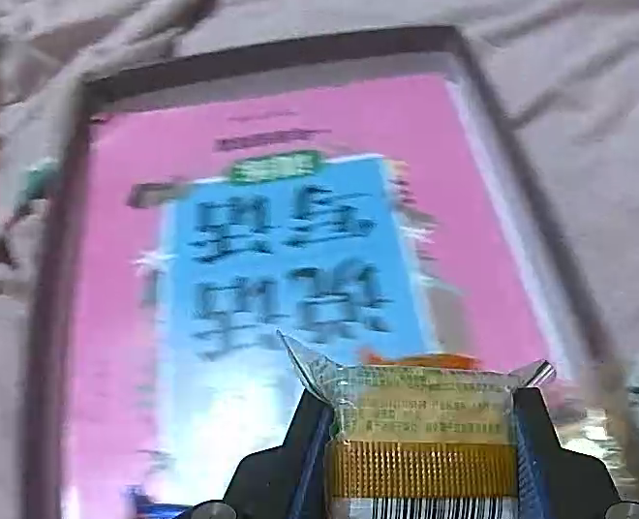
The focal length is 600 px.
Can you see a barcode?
yes
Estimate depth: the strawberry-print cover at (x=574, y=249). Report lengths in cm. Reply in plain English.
This image doesn't seem to have a strawberry-print cover in it.
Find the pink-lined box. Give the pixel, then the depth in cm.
(x=286, y=207), 29.2 cm
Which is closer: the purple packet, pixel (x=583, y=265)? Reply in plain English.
I don't see the purple packet anywhere in the frame.
